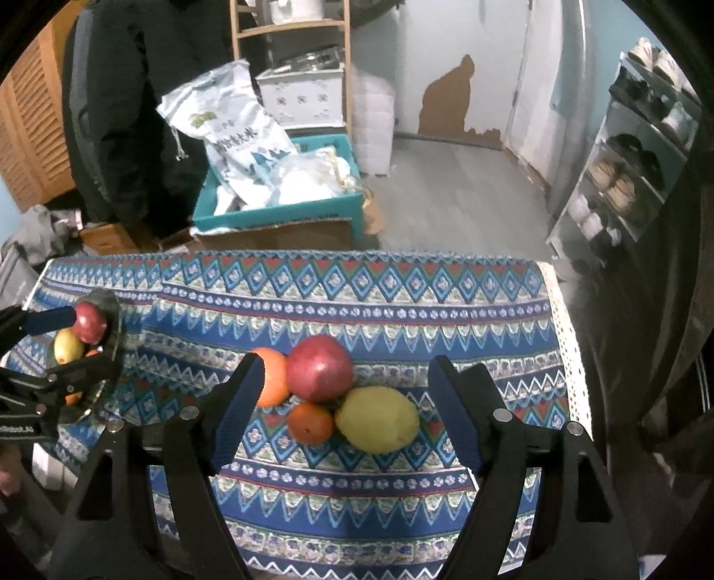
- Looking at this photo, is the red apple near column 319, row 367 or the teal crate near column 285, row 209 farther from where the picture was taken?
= teal crate
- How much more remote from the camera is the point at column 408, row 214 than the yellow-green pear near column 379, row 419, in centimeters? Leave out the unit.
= 77.7
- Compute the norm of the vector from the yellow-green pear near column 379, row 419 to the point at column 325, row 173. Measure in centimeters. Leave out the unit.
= 46.2
